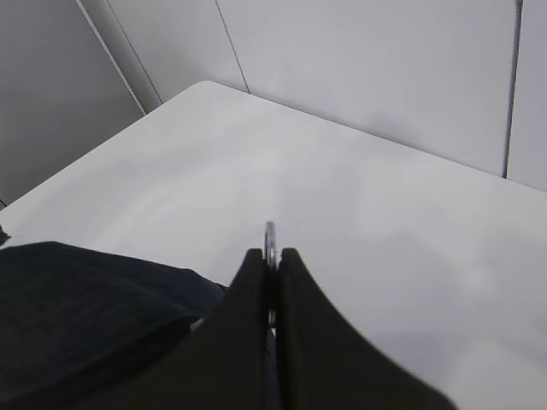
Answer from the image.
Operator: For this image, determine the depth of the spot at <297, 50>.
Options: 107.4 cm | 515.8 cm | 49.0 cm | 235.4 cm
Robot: 49.0 cm
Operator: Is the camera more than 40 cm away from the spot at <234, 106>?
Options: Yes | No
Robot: Yes
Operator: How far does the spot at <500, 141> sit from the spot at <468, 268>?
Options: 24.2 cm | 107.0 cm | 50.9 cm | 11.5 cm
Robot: 11.5 cm
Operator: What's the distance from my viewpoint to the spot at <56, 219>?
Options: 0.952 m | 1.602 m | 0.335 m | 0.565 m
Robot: 0.565 m
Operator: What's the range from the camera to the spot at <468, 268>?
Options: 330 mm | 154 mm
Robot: 330 mm
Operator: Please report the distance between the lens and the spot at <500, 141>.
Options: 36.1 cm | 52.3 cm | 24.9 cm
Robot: 36.1 cm
